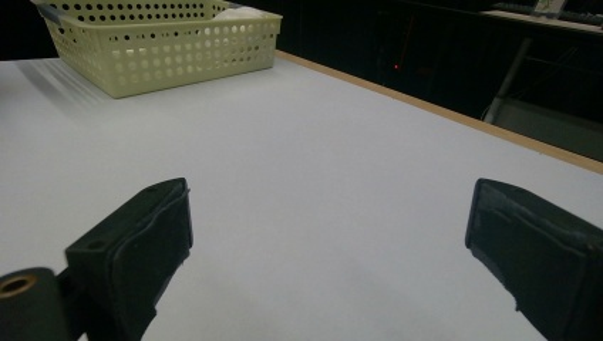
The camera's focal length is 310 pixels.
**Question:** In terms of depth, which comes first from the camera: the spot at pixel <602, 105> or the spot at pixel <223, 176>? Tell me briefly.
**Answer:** the spot at pixel <223, 176>

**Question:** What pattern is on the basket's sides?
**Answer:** The sides have rows of round holes.

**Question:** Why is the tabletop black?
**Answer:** It isn't black; it's white.

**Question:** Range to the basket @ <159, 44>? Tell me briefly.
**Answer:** Somewhere near 0.376 metres.

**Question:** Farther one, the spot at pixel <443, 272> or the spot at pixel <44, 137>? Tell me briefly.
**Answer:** My answer is the spot at pixel <44, 137>.

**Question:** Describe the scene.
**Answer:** A gripper with two dark jaws held open is over a white tabletop. A plastic container sits toward the back left, with something white inside it. The area beyond the table is dark.

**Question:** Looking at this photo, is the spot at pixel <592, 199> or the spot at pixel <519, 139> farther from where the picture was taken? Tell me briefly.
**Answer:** The spot at pixel <519, 139>, it's more distant.

